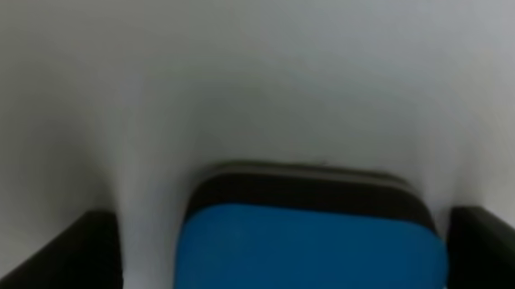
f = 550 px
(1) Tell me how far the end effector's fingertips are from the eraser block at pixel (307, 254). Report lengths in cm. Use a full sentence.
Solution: Right now, the eraser block at pixel (307, 254) is 2.6 centimeters from the gripper tips.
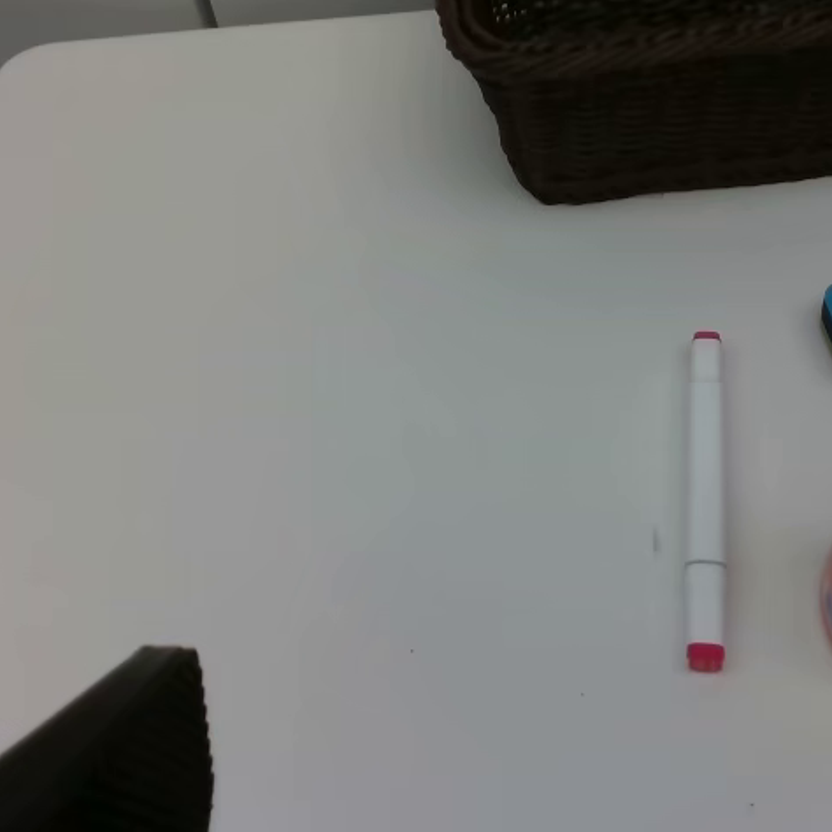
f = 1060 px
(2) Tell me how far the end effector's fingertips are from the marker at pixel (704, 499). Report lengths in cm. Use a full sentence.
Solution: Right now, the marker at pixel (704, 499) is 29.3 centimeters from the gripper tips.
